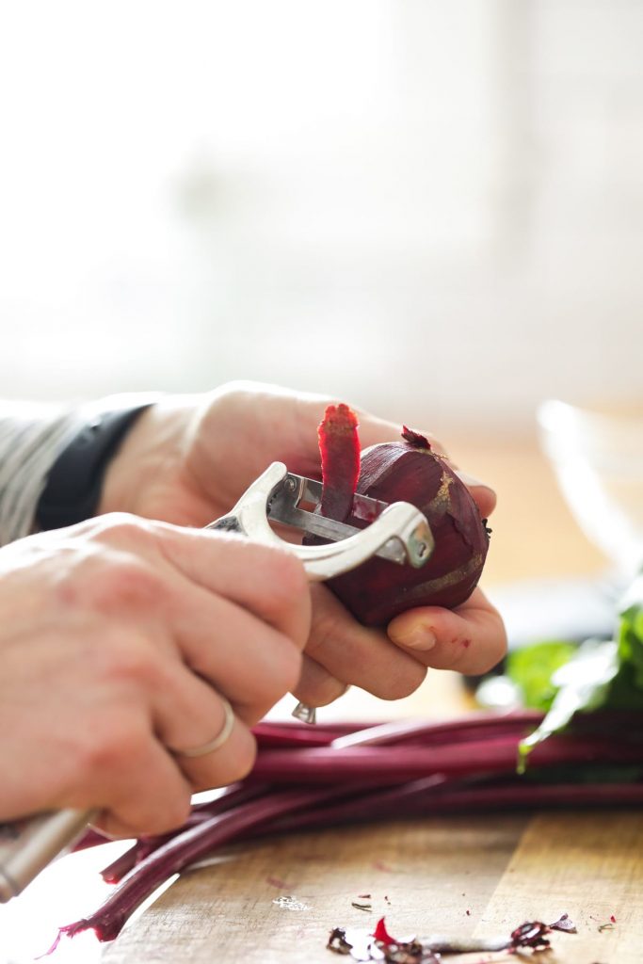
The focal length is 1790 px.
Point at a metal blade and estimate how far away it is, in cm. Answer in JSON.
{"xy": [321, 522], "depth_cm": 59.3}
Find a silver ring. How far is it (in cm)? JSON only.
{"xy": [217, 738], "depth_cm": 53.1}
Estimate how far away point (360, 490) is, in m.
0.618
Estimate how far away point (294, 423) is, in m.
0.704
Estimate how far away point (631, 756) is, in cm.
72.6
